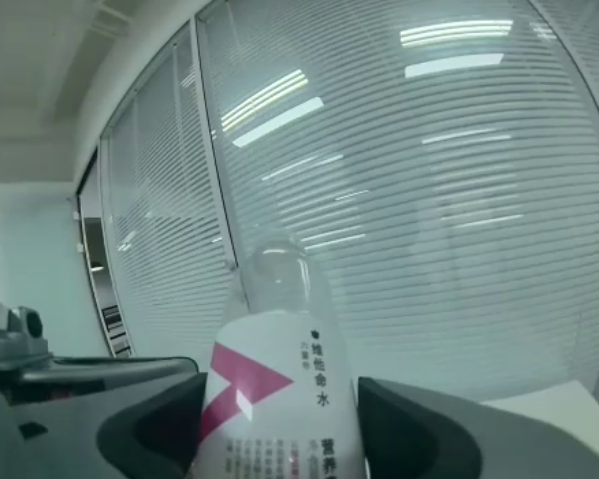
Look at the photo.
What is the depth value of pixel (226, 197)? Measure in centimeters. 59.3 centimeters
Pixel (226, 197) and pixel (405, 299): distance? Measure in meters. 0.545 meters
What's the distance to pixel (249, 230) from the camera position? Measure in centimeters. 57.0 centimeters
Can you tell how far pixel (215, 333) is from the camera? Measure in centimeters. 61.9 centimeters
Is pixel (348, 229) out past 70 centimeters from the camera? no
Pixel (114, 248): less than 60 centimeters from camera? no
